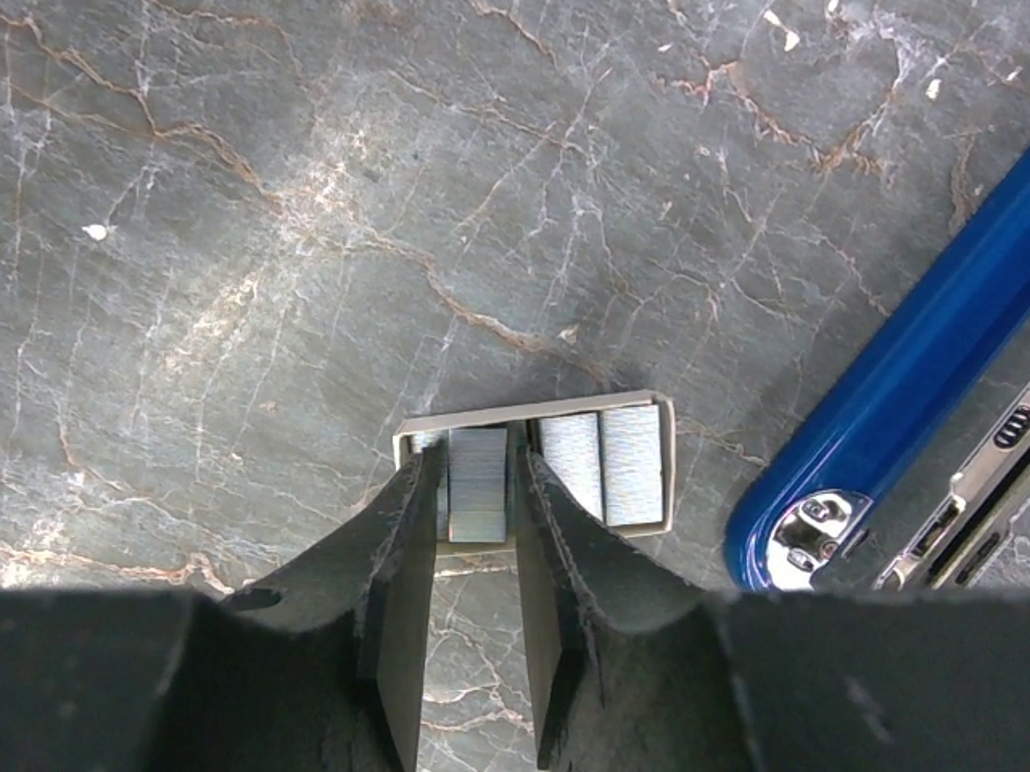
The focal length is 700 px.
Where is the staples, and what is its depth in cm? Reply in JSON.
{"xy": [477, 447], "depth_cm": 15.1}
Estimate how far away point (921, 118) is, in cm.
14.3
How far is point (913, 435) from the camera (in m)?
0.143
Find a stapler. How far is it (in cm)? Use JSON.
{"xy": [931, 346], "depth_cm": 14.4}
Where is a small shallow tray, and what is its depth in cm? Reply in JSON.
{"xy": [668, 465], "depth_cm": 15.0}
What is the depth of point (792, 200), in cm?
14.7
